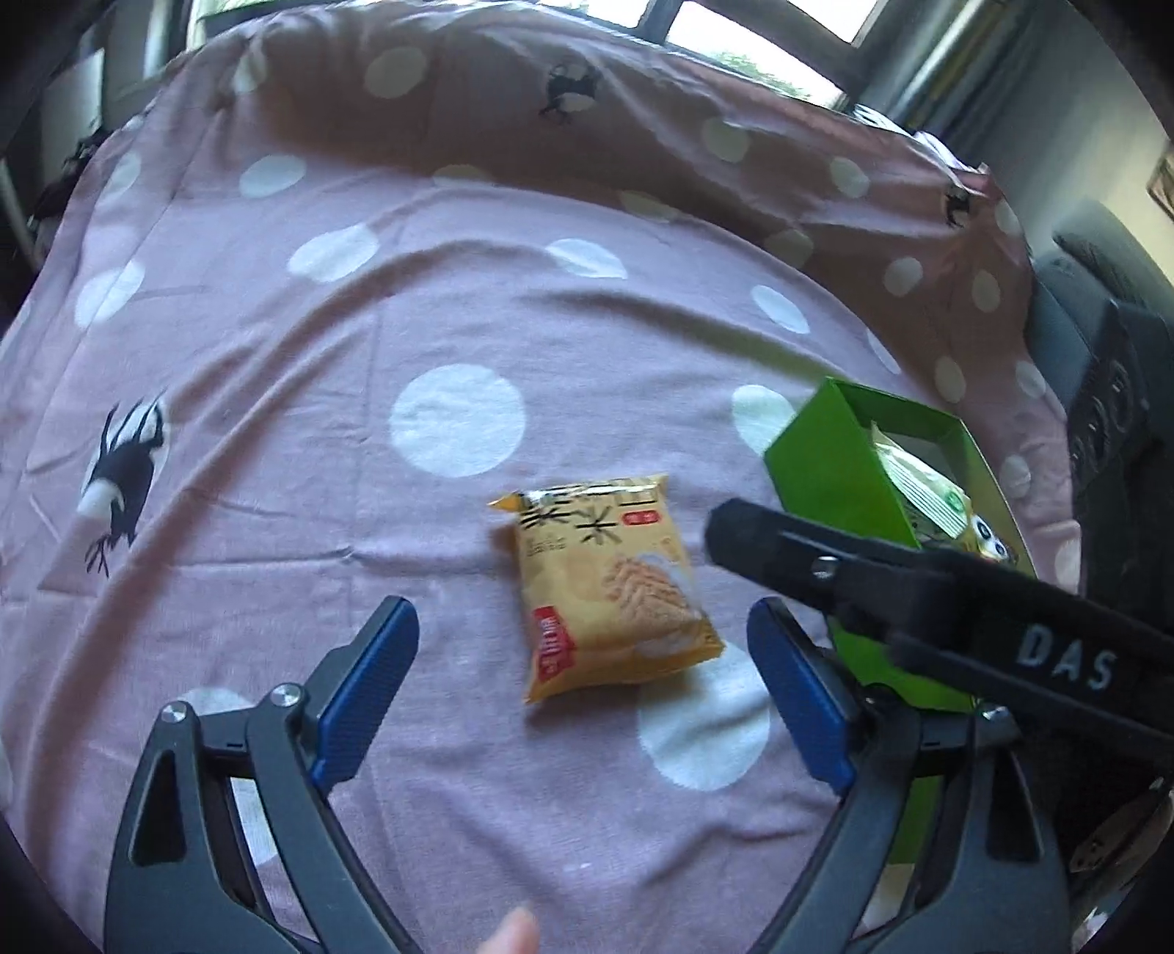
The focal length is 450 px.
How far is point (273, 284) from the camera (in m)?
0.21
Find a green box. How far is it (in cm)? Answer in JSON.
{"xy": [825, 468], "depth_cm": 21.7}
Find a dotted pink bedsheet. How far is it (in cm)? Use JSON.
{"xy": [393, 266], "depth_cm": 24.7}
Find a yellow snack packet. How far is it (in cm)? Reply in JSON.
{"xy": [609, 591], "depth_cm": 15.7}
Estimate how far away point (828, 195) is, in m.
0.45
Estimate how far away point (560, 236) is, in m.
0.34
